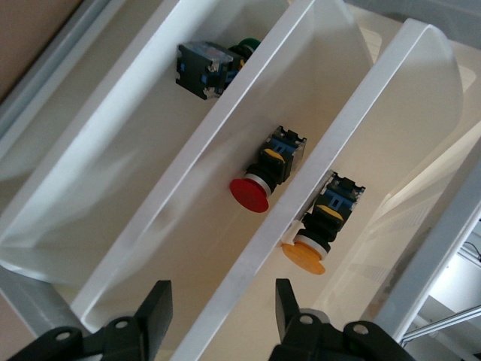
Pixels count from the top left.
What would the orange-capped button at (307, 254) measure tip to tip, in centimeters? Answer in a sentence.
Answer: Judging from the image, the orange-capped button at (307, 254) is about 3.8 cm long.
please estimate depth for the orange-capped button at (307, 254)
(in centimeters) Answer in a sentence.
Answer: From where the picture was taken, the orange-capped button at (307, 254) is about 23.0 cm away.
